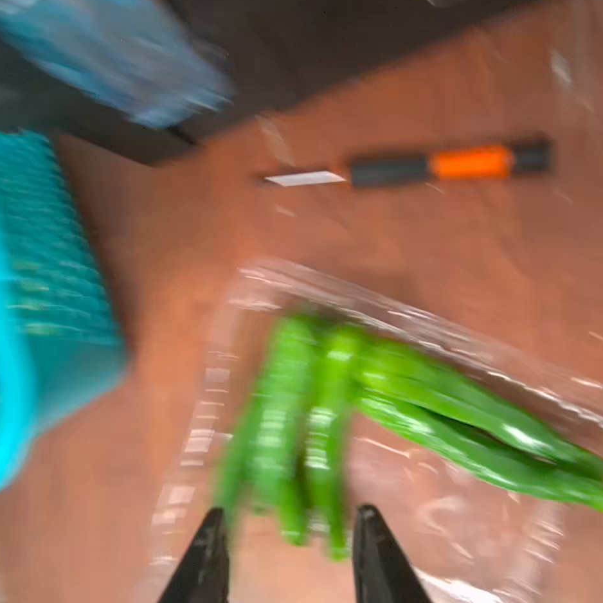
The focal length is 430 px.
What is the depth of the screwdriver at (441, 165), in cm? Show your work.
True span ≈ 13.9 cm
Opposite edges: (270, 183), (550, 155)
Span in pixels = √((550 − 270)² + (183 − 155)²) = 281 px
Depth = focal length × true span ÷ span in pixels = 430 × 13.9 ÷ 281 = 21.3 cm
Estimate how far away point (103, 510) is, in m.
0.264
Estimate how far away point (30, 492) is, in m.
0.284
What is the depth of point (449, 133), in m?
0.215
